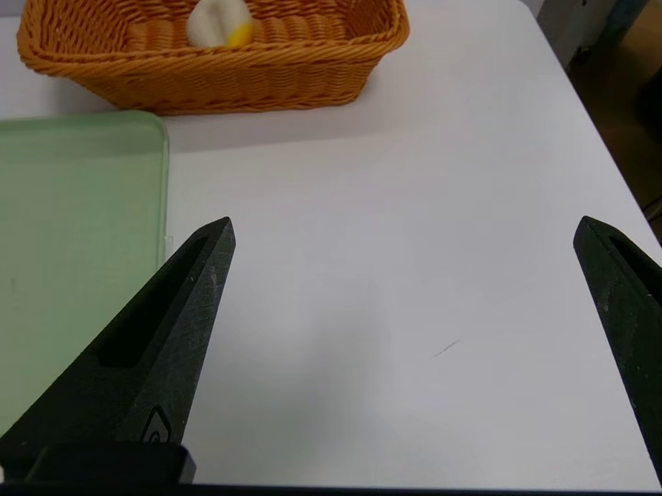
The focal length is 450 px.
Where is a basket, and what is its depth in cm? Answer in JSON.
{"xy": [181, 81], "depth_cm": 35.8}
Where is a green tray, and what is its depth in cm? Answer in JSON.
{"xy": [43, 188], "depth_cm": 36.1}
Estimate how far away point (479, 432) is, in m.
0.29
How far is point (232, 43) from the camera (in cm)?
40.4
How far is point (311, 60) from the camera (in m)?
0.34
